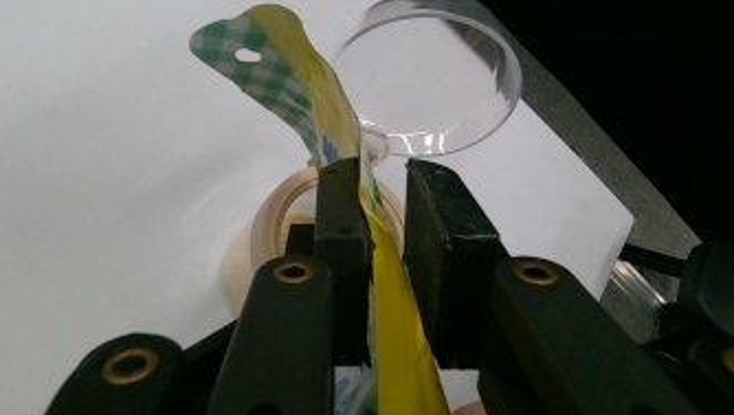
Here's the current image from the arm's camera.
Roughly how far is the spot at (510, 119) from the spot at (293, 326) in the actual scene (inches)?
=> Approximately 16.1 inches.
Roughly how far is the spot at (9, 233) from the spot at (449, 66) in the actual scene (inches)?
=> Approximately 9.3 inches.
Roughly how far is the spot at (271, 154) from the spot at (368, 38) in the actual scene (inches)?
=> Approximately 5.6 inches.
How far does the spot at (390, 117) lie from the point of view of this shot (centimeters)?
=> Approximately 22.7 centimeters.
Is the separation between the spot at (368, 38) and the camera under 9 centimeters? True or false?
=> False.
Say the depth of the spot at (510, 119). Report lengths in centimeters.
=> Approximately 43.6 centimeters.
